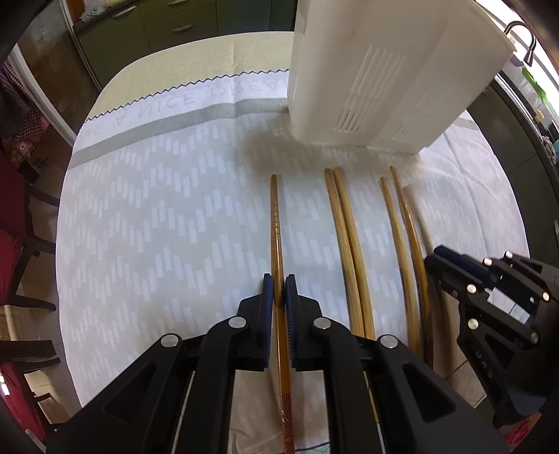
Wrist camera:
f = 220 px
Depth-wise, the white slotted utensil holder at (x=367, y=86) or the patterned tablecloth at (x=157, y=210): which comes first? The white slotted utensil holder sits closer.
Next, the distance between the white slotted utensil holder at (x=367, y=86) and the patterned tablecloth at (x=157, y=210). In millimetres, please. roughly 163 millimetres
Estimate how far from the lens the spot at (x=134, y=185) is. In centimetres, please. I'd estimate 14.3 centimetres.
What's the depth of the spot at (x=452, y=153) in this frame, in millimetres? Its depth is about 184 millimetres.
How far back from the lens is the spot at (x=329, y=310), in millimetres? 127 millimetres.
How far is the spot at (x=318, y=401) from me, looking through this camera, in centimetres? Its depth is about 10.7 centimetres.
